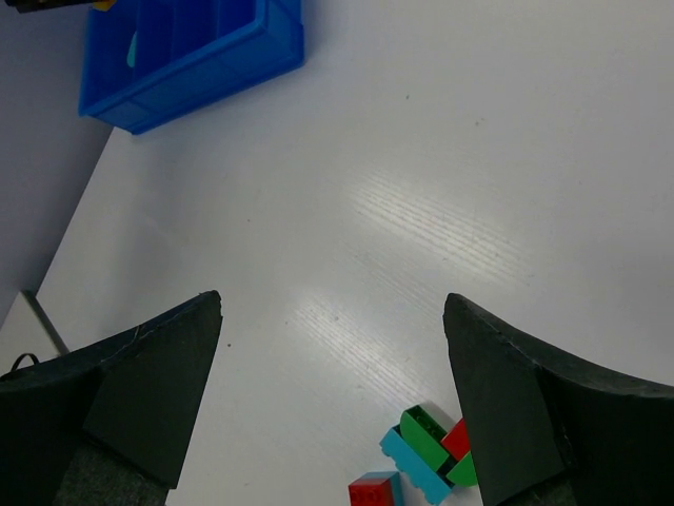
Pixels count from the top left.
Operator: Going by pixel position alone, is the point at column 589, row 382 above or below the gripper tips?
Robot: Below.
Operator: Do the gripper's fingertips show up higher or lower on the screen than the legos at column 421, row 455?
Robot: Higher.
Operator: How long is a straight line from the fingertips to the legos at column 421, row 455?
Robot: Around 23.8 centimetres.
